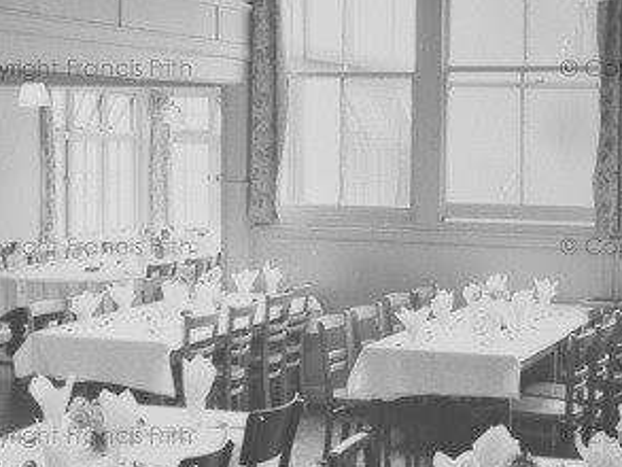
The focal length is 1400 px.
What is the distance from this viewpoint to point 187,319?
8.62 metres

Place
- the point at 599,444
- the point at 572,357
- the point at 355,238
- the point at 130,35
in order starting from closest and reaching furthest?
the point at 599,444 → the point at 572,357 → the point at 130,35 → the point at 355,238

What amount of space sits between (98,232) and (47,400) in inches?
424

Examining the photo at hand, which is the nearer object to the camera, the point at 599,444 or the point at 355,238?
the point at 599,444

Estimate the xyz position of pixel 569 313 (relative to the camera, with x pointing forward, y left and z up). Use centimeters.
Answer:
(1010, -189, -58)

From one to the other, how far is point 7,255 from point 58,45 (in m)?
5.47

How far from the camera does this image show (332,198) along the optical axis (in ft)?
39.0

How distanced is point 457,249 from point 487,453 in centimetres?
637

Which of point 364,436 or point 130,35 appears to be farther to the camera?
point 130,35

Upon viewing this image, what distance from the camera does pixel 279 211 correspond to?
464 inches

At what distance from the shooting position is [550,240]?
36.0 feet

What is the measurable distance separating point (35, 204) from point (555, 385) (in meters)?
7.35

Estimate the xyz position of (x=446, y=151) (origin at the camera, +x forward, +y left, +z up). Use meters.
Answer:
(11.43, -1.11, 0.67)

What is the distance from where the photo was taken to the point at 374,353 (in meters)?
8.57

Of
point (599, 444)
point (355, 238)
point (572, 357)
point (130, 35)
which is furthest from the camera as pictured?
point (355, 238)

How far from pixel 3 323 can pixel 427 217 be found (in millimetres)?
4663

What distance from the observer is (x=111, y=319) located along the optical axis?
9.49 m

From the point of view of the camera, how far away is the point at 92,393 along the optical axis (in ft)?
30.4

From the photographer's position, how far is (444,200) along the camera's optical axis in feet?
37.5

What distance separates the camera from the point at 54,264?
45.1 feet

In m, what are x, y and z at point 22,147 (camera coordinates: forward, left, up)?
(14.52, 2.94, 0.88)

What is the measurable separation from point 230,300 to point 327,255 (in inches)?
56.9
